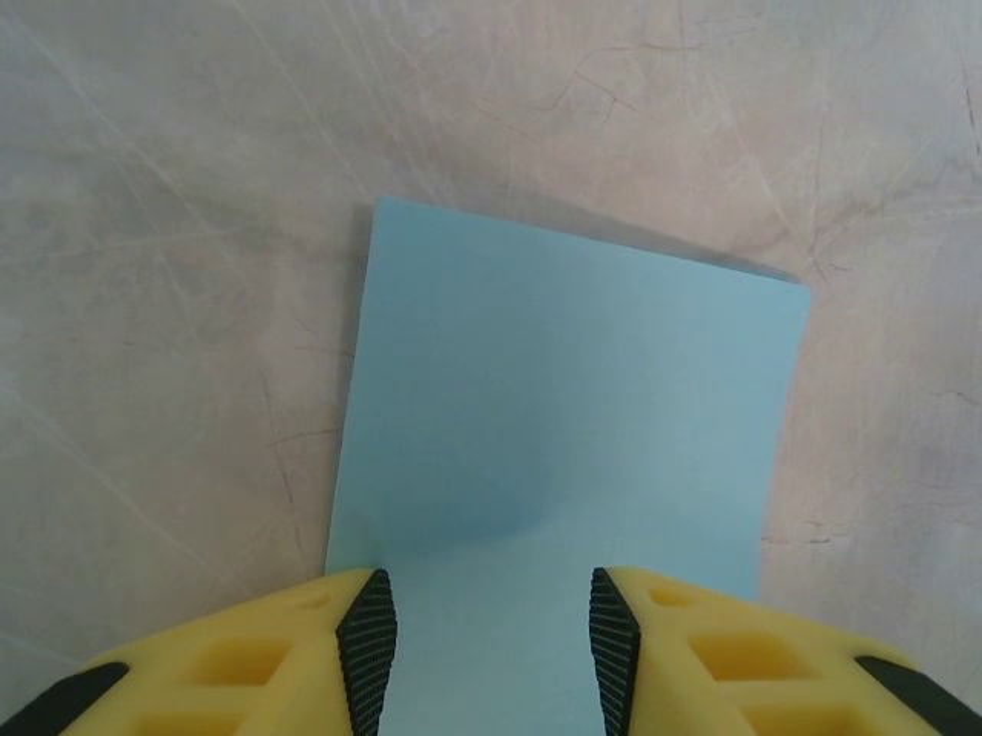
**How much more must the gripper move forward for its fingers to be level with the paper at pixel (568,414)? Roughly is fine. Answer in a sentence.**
To be level with the paper at pixel (568,414), the gripper must still advance 1 inch.

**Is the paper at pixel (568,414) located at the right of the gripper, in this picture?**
Yes

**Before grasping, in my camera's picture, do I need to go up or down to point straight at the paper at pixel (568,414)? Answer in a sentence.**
To aim directly at the paper at pixel (568,414), the end effector must shift, in its own camera frame, up.

